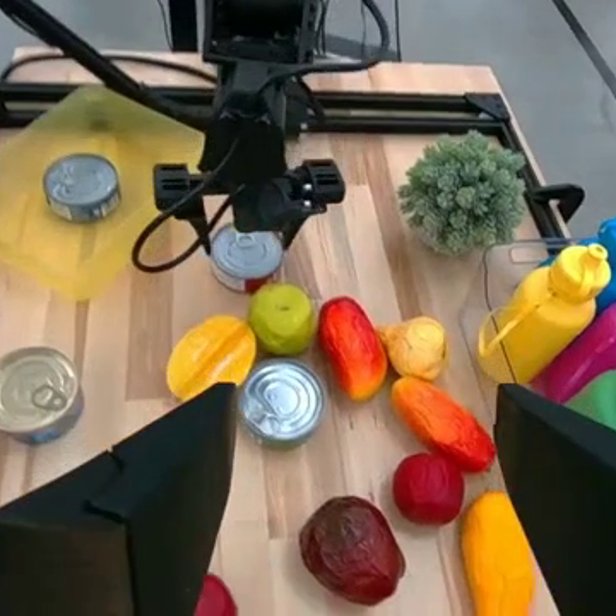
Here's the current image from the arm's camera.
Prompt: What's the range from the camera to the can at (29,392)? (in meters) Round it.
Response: Looks like 0.51m.

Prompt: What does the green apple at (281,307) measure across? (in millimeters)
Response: Roughly 69mm.

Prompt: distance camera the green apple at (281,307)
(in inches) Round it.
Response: Maybe 22in.

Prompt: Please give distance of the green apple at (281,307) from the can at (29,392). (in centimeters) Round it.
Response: About 25cm, straight-line.

